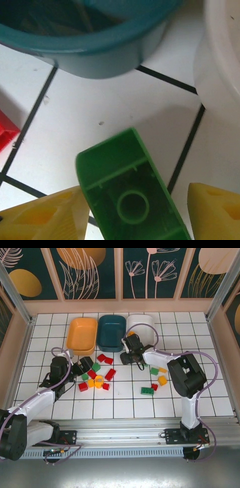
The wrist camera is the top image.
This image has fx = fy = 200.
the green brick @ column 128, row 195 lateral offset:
left: 4 mm
